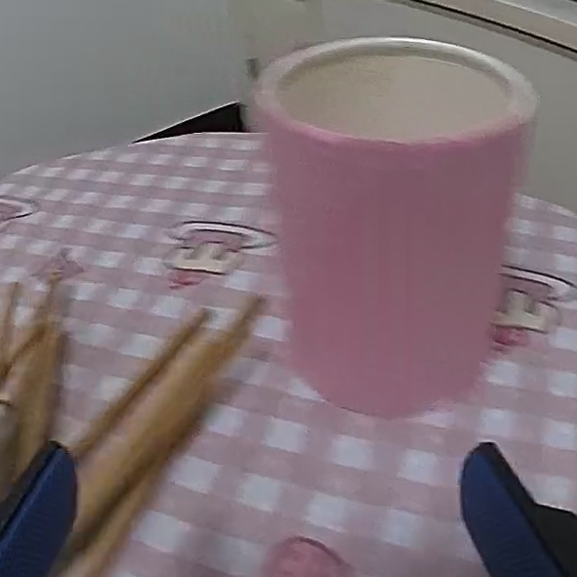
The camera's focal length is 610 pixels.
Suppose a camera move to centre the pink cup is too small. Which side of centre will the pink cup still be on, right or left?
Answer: right
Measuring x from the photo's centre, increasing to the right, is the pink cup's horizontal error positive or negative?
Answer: positive
